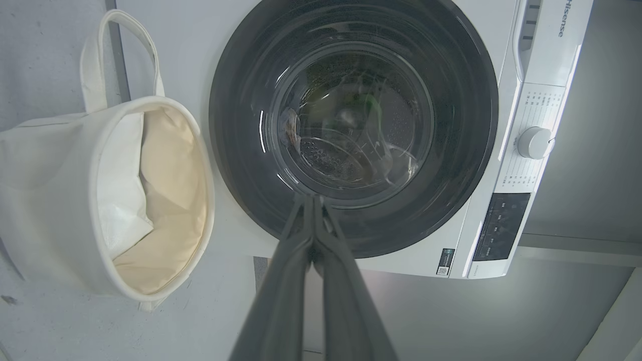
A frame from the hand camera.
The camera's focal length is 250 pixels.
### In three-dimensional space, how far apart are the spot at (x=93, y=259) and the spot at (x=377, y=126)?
It's about 47.2 cm.

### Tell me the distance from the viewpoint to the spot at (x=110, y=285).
That's 29.8 cm.

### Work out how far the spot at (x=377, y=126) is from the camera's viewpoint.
Maybe 47.9 cm.

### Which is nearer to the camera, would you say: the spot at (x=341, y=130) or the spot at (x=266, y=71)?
Should be the spot at (x=266, y=71).

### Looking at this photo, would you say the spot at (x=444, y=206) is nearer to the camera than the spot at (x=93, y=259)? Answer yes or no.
No

